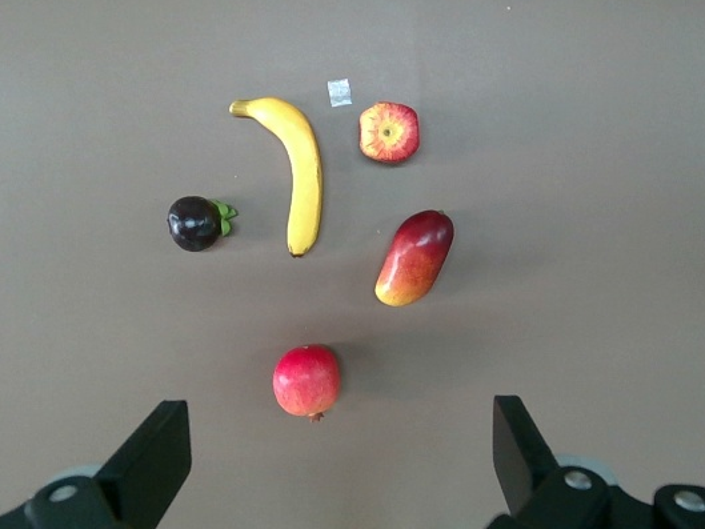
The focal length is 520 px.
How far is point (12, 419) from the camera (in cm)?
64.2
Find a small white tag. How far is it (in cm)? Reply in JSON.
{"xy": [339, 88], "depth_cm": 59.7}
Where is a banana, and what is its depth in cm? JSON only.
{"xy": [276, 115], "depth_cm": 57.3}
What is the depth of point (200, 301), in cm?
62.6
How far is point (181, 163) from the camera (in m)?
0.61
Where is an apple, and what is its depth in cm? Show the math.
Position in the image: (389, 129)
Endpoints: (389, 101), (389, 163)
Apparent size = 163 − 101 = 62 px
Actual size ≈ 6.5 cm
Distance = focal length × actual size ÷ apparent size = 520 × 6.5 ÷ 62 = 54.5 cm
